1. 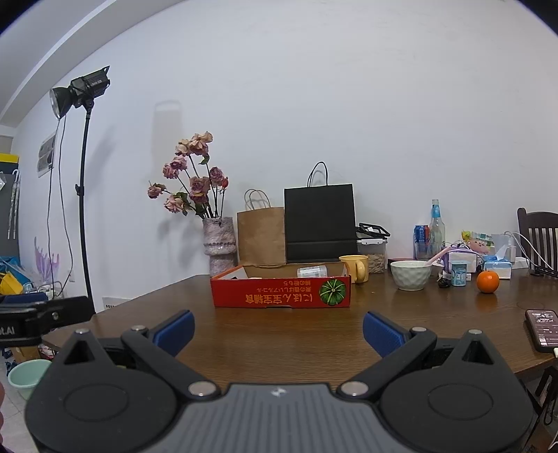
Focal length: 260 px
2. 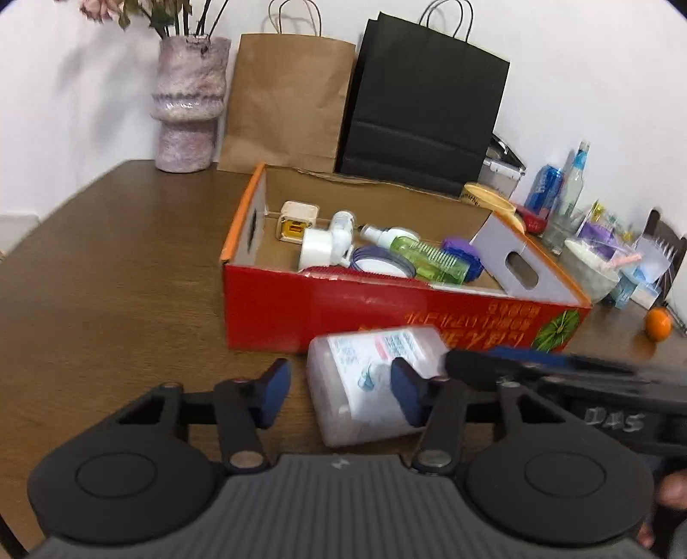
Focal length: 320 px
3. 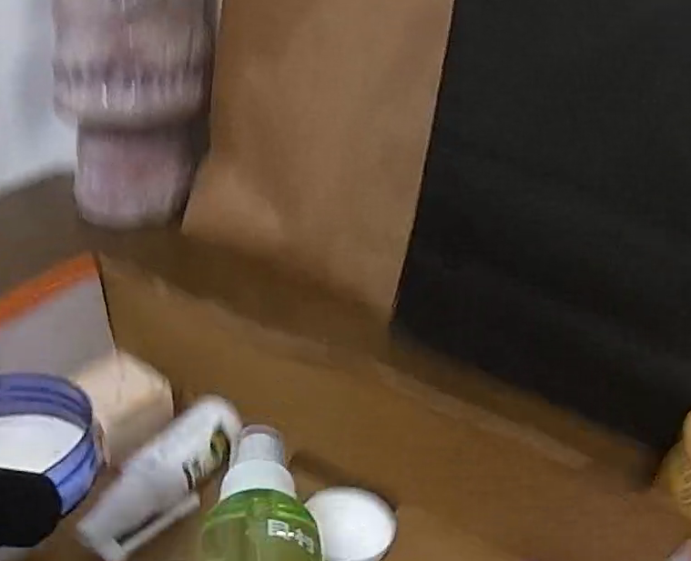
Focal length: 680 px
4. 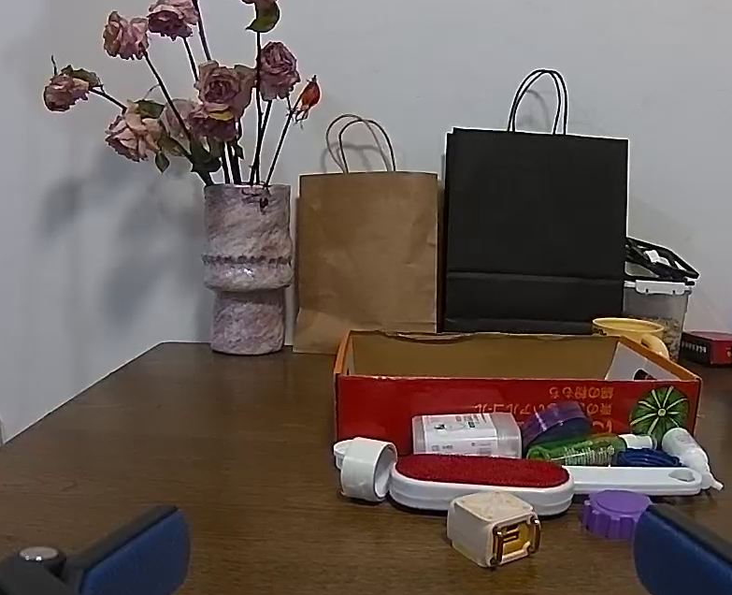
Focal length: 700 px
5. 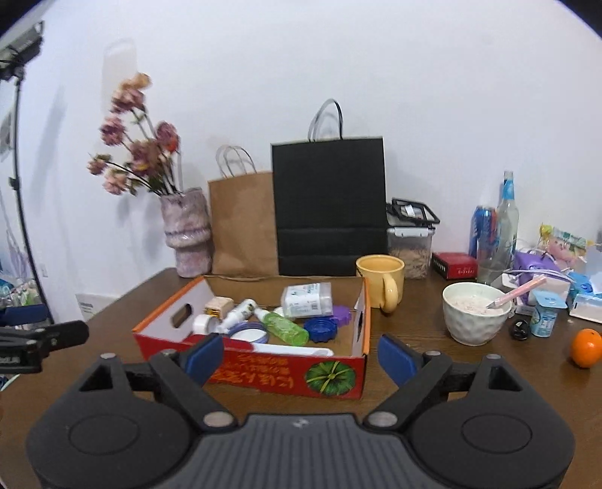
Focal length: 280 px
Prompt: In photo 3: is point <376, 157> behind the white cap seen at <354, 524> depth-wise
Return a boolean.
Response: True

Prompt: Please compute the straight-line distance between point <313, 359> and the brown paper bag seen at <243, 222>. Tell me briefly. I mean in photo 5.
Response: That's roughly 0.494 m.

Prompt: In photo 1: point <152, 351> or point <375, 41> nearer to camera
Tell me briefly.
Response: Looks like point <152, 351>.

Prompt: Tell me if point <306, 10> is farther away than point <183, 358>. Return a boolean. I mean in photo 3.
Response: True

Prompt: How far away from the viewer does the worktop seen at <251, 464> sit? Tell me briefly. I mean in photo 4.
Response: 0.568 m or so.

